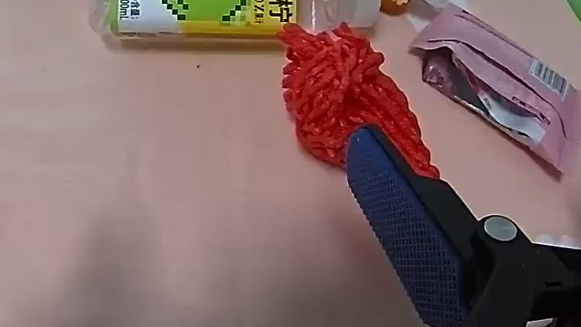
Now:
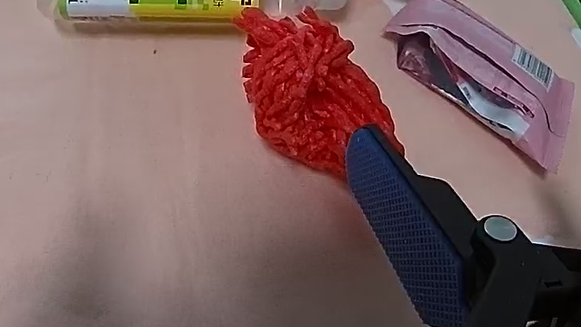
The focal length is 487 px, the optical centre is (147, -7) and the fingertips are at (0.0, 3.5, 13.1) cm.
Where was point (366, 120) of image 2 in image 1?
[394, 126]
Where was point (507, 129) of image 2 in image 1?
[525, 136]
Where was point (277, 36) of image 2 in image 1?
[315, 49]
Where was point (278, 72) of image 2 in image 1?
[317, 80]
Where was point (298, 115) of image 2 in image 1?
[335, 120]
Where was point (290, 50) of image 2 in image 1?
[328, 61]
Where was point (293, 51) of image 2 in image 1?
[331, 61]
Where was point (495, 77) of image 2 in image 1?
[514, 88]
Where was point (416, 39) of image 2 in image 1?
[440, 54]
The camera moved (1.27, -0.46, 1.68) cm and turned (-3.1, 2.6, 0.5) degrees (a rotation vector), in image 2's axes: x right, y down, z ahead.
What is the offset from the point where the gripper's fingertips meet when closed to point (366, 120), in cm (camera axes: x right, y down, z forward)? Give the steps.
In image 1: (394, 126)
Lens distortion: too large to triangulate
Depth ~ 19.4 cm
Right of the camera ~ 9.7 cm
Down from the camera ~ 5.6 cm
From the fingertips = (right, down, depth) - fingertips = (9.7, 5.6, 19.4) - (0.0, 3.5, 13.1) = (9.7, 2.1, 6.3) cm
Between the fingers? no
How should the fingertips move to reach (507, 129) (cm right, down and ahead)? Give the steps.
In image 1: (525, 136)
Lens distortion: too large to triangulate
Depth ~ 19.1 cm
Right of the camera ~ 18.4 cm
Down from the camera ~ 7.0 cm
From the fingertips = (right, down, depth) - fingertips = (18.4, 7.0, 19.1) - (0.0, 3.5, 13.1) = (18.4, 3.5, 6.0) cm
Between the fingers? no
